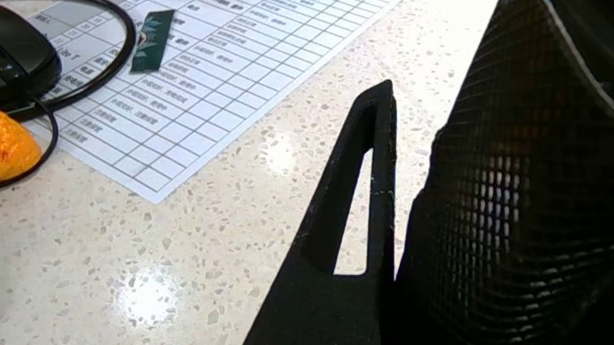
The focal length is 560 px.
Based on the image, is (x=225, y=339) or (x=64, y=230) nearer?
(x=225, y=339)

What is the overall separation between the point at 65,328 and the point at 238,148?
11.3 centimetres

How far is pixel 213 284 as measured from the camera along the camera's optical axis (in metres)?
0.247

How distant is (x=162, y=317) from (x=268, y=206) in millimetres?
67

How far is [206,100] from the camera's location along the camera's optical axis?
33.2 cm

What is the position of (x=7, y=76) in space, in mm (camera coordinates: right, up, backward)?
(-159, 53, -326)

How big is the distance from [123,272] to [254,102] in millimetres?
120

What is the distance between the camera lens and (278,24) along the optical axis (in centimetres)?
38.5

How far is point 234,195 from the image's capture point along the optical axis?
0.919 feet

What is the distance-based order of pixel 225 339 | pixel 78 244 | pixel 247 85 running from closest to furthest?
pixel 225 339, pixel 78 244, pixel 247 85

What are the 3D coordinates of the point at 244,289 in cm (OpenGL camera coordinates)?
(-2.5, -4.8, -24.3)

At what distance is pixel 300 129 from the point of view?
0.310m

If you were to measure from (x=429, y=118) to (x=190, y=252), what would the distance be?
144mm

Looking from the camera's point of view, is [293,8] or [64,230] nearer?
[64,230]

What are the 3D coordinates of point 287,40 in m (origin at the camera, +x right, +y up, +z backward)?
(-0.012, 0.088, -0.371)

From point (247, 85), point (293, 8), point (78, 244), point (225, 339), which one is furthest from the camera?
point (293, 8)

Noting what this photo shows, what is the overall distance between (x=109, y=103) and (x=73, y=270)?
0.366ft

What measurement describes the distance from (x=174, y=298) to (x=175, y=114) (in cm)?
11.9

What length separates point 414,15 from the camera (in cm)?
38.8

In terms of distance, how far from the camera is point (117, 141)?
12.31 inches

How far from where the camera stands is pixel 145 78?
1.149 feet

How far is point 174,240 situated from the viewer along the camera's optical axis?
0.264m
